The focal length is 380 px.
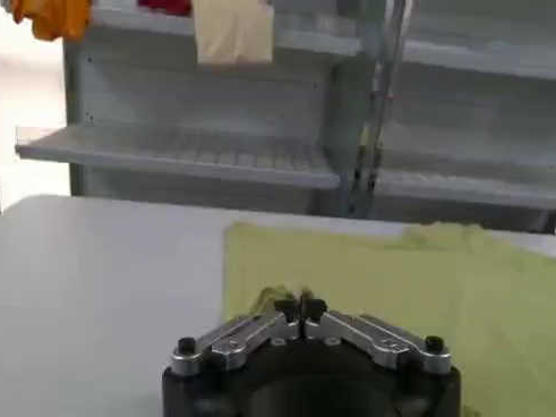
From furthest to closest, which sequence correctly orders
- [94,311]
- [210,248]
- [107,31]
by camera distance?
[107,31] > [210,248] > [94,311]

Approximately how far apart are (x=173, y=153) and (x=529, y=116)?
1.31 metres

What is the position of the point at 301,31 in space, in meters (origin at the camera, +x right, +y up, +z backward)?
(0.061, 0.453, -0.959)

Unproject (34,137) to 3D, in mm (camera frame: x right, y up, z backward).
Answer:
(-700, 203, -1065)

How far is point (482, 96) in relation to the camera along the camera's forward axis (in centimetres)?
137.8

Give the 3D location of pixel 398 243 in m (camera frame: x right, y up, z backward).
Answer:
(0.180, -0.052, -0.560)

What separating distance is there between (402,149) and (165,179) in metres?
0.91

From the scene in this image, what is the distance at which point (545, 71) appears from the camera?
3.283 feet

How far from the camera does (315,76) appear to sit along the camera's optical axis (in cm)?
132.7

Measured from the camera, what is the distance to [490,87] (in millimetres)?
1367

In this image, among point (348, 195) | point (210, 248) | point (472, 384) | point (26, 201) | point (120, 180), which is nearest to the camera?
point (472, 384)

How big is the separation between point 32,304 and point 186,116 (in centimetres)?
109.9

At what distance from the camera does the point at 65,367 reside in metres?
0.28

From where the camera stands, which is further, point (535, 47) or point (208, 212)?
point (535, 47)

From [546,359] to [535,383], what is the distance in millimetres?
44

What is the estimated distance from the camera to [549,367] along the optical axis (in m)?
0.35

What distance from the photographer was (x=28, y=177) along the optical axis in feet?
5.10

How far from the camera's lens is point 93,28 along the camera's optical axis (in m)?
1.24

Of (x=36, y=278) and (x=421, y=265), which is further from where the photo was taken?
(x=421, y=265)

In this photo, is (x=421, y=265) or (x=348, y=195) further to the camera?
(x=348, y=195)

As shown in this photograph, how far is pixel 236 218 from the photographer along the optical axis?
58.0 cm

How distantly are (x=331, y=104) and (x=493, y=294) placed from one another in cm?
95.8

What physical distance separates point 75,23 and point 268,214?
27.99 inches
